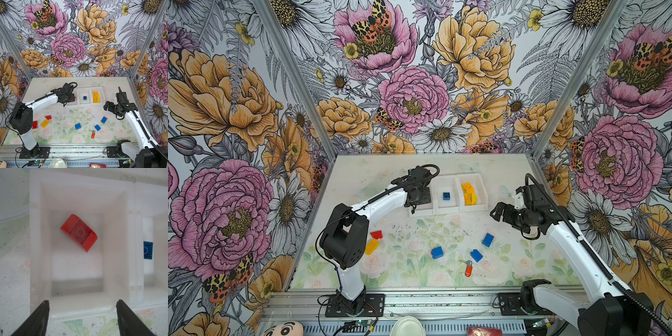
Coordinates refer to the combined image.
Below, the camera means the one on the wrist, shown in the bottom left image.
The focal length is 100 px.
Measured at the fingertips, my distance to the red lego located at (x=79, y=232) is 10.4 centimetres.
